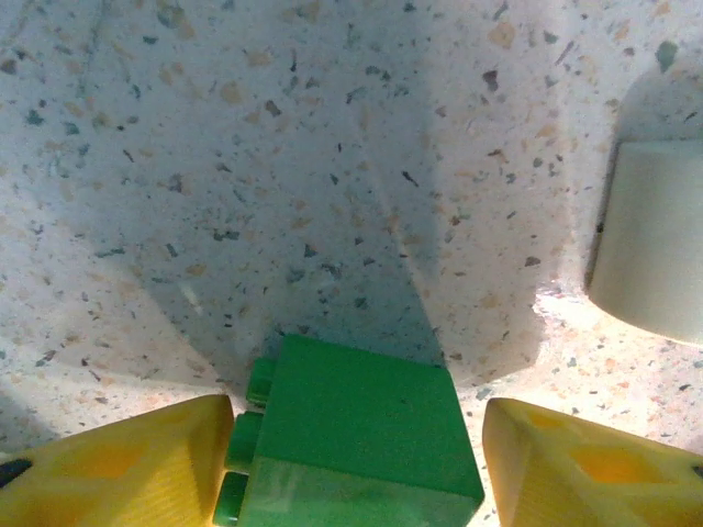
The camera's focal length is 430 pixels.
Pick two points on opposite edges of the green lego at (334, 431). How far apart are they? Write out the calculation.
Actual span: about 4.4 cm
Endpoints: (234, 431), (466, 431)
Span in the image = 466 - 234 = 232 px
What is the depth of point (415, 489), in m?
0.07
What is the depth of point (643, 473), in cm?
6.4
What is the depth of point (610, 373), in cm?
9.7
